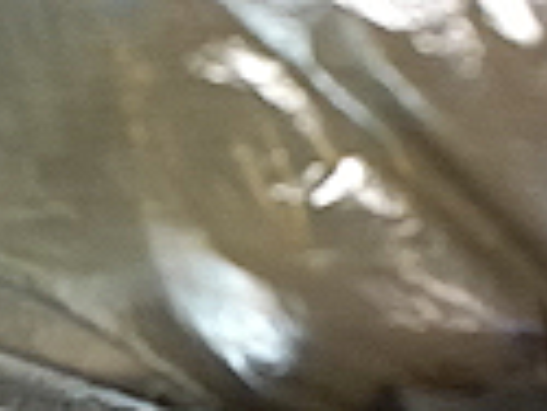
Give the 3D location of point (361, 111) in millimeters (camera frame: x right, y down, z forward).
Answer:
(34, -37, 156)

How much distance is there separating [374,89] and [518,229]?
80 mm

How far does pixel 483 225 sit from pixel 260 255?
0.089 metres

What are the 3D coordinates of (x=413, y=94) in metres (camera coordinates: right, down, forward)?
(0.054, -0.043, 0.154)

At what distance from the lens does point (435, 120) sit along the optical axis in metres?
0.155

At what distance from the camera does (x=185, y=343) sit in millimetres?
162

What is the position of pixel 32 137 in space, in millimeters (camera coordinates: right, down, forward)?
(-95, -27, 154)

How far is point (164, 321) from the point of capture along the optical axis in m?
0.161

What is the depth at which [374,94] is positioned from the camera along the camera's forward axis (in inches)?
6.11

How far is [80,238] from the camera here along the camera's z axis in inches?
6.16

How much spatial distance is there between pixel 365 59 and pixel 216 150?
0.221ft

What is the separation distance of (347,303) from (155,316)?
78 millimetres

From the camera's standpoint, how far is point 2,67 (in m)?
0.153

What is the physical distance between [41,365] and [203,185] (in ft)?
0.324

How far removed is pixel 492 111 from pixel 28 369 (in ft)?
0.690

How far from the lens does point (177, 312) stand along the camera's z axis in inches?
6.33

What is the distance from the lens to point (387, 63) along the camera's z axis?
0.503ft

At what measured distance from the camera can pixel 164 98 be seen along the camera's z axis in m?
0.153
